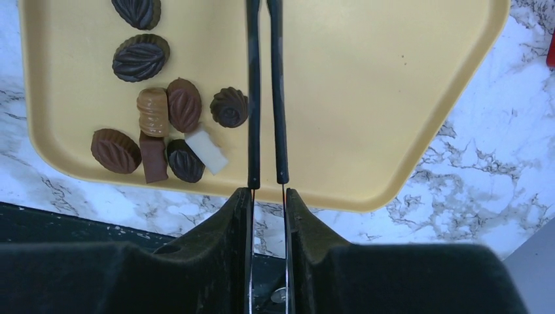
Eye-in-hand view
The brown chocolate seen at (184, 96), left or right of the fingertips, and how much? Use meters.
Looks like 0.057 m to the left.
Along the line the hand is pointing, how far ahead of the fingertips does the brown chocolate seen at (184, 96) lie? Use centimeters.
That'd be 7.0 cm.
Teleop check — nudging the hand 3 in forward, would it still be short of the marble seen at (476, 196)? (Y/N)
Y
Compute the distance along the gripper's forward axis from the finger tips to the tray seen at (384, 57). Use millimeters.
121 mm along the approach axis.
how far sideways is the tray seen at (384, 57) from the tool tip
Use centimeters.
It comes to 8.8 cm to the right.
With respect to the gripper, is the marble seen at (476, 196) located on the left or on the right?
It's right for the marble seen at (476, 196).
